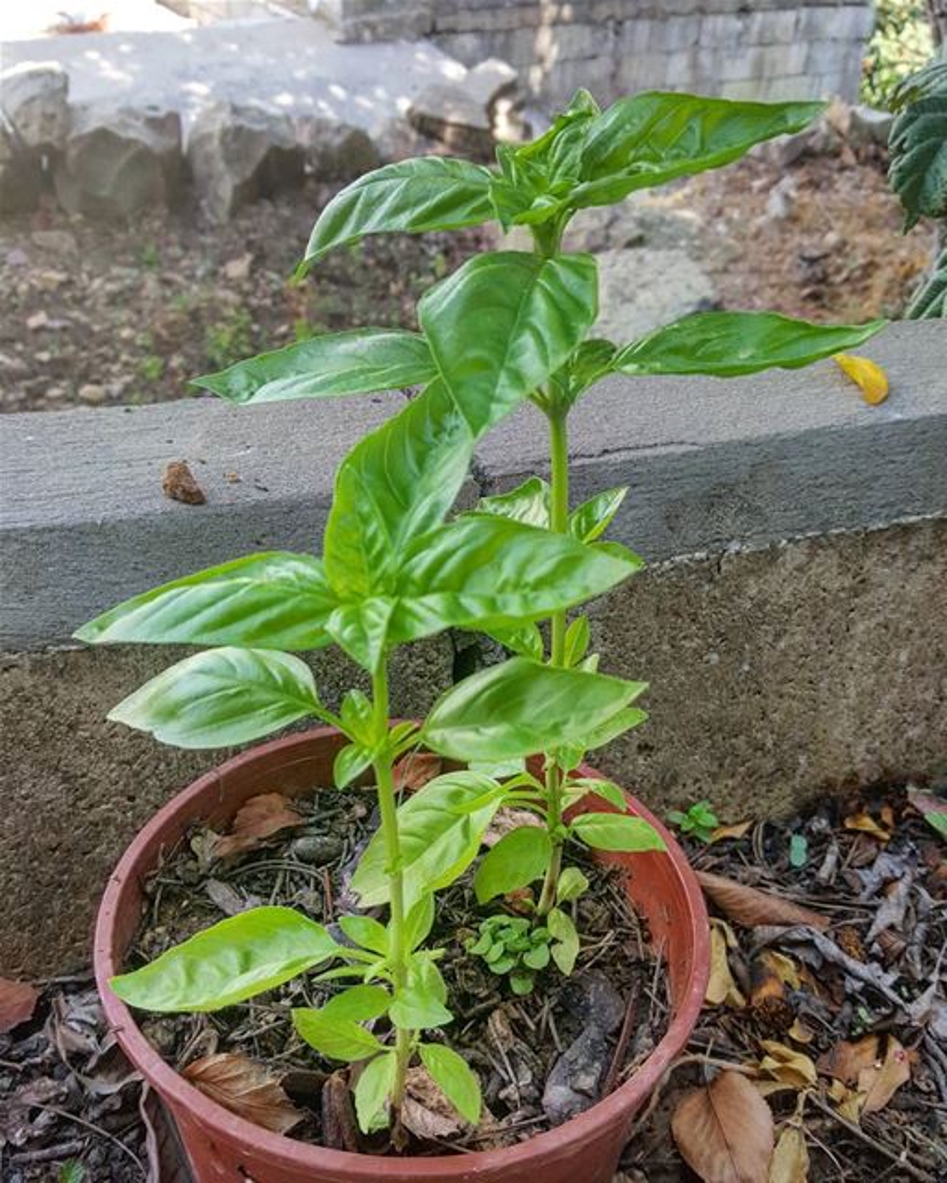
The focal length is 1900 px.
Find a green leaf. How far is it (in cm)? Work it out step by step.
Position in the image: (738, 344)
Edges: (616, 357), (883, 328)
Size in pixels = √((883 - 616)² + (357 - 328)²) = 269 px
True size ≈ 9.8 cm
Distance = focal length × true size / size in pixels = 1900 × 9.8 / 269 = 69.2 cm
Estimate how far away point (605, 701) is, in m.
0.640
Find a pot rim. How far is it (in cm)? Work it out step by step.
Position in the image: (350, 1159)
Edges: (95, 971), (666, 1065)
Size in pixels = √((666 - 95)² + (1065 - 971)²) = 579 px
True size ≈ 22.3 cm
Distance = focal length × true size / size in pixels = 1900 × 22.3 / 579 = 73.2 cm
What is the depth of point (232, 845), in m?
0.868
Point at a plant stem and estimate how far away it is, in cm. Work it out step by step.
Position in the image: (555, 638)
Edges: (541, 915), (559, 409)
Size in pixels = √((559 - 541)² + (915 - 409)²) = 506 px
True size ≈ 19.5 cm
Distance = focal length × true size / size in pixels = 1900 × 19.5 / 506 = 73.2 cm
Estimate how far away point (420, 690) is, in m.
0.985
